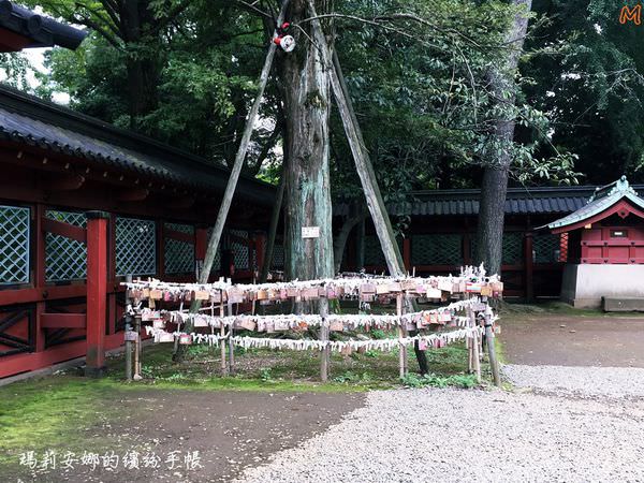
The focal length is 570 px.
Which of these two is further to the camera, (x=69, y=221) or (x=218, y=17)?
(x=218, y=17)

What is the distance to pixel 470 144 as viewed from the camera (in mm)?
13664

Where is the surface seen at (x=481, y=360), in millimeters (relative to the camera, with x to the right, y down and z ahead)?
(2219, 1651, 7973)

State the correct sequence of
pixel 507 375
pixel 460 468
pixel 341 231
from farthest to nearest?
1. pixel 341 231
2. pixel 507 375
3. pixel 460 468

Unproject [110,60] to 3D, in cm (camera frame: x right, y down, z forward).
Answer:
(-669, -571, 1806)

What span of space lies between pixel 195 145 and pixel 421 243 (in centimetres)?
793

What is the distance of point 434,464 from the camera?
13.4 ft

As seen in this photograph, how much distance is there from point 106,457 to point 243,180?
1129 cm

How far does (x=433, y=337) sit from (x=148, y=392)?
10.6 ft

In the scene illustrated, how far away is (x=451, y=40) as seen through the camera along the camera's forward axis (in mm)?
9398

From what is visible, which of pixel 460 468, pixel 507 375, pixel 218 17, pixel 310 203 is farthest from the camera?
pixel 218 17

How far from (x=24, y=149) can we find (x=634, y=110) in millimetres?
17695

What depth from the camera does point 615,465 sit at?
4078 mm

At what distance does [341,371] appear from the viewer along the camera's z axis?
23.9 ft

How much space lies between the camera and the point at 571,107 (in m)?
20.3

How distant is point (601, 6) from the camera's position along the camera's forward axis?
1595 centimetres

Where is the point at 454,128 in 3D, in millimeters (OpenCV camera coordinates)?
(3093, -2642, 13359)

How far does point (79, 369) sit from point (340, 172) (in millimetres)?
9230

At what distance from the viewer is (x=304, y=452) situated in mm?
4352

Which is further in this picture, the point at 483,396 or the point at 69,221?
the point at 69,221

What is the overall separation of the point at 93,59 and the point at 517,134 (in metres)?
14.5

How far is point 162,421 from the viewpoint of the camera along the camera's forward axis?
17.0 feet
